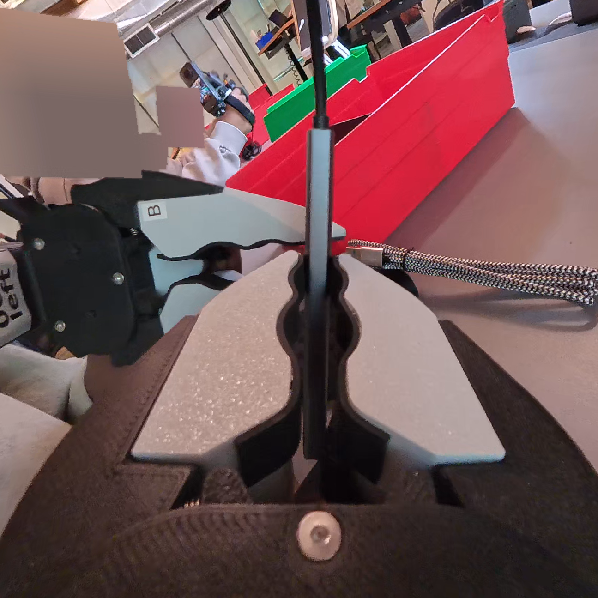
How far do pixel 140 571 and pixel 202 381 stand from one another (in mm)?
34

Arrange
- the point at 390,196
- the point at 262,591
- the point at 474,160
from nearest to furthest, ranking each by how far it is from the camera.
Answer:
1. the point at 262,591
2. the point at 390,196
3. the point at 474,160

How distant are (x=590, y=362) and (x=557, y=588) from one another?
15.6 cm

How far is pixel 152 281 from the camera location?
18.6cm

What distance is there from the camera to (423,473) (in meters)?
0.062

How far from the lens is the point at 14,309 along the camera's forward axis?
0.171m

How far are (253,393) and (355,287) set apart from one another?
45 mm

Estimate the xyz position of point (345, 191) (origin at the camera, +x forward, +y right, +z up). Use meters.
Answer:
(0.302, 0.039, 0.090)

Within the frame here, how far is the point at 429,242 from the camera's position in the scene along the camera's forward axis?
0.303 meters

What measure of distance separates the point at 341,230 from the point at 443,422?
11.4 cm

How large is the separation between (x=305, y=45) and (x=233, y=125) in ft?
1.834

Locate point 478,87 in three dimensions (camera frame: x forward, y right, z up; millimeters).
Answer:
(351, 181, 213)

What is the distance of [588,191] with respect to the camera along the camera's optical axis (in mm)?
238

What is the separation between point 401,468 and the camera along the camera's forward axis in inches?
2.65

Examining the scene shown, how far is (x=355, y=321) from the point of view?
0.309 ft

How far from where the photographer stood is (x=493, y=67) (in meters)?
0.355

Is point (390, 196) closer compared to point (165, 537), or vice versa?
point (165, 537)

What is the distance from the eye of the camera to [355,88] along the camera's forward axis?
508 mm

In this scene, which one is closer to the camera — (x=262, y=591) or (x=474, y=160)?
(x=262, y=591)

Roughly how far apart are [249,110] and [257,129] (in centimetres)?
55.6

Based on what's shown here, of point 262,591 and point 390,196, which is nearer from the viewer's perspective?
point 262,591

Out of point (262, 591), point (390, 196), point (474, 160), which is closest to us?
point (262, 591)

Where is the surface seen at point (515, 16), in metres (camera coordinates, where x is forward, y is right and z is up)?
(0.547, 0.346, 0.451)
